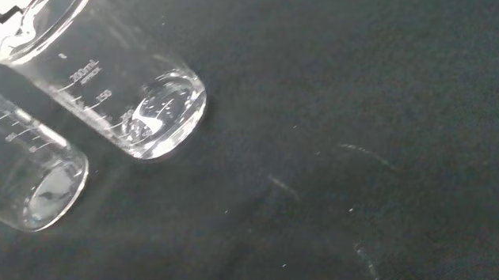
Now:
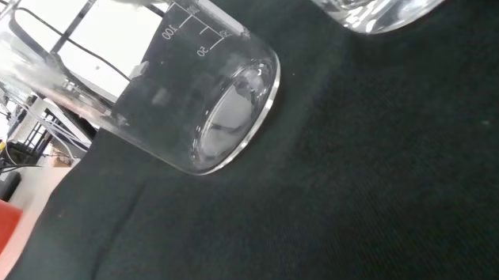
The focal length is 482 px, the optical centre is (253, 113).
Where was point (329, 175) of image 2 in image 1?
[113, 233]
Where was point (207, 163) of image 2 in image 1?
[37, 224]
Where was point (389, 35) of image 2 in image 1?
[151, 160]
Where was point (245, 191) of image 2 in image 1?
[64, 241]
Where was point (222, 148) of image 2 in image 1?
[48, 214]
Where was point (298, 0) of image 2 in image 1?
hidden
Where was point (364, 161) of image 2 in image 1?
[131, 227]
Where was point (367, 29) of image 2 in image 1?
[140, 156]
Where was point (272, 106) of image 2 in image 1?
[83, 188]
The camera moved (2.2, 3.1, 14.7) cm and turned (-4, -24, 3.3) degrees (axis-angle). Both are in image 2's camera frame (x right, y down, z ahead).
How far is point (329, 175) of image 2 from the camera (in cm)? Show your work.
In image 1: (113, 233)
Lens distortion: small
Without the rotation = (113, 233) rotated by (4, 24, -3.3) degrees = (325, 196)
Shift in y = 196 − 175 = 21 px
Pixels from centre = 196 − 113 = 83 px
Depth = (focal length × move down − pixels from centre × move ahead) ÷ shift = (482 × 3.1 − 83 × 14.7) ÷ 21 = (1494.2 − 1220.1) ÷ 21 = 274.1 ÷ 21 = 13.1 cm
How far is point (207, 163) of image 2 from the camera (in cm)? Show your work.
In image 1: (37, 224)
Lens distortion: small
Without the rotation = (37, 224) rotated by (4, 24, -3.3) degrees = (258, 186)
Shift in x = 258 − 207 = 51 px
Pixels from centre = 258 − 253 = 5 px
Depth = (focal length × move right − pixels from centre × move ahead) ÷ shift = (482 × 2.2 − 5 × 14.7) ÷ 51 = (1060.4 − 73.5) ÷ 51 = 986.9 ÷ 51 = 19.4 cm
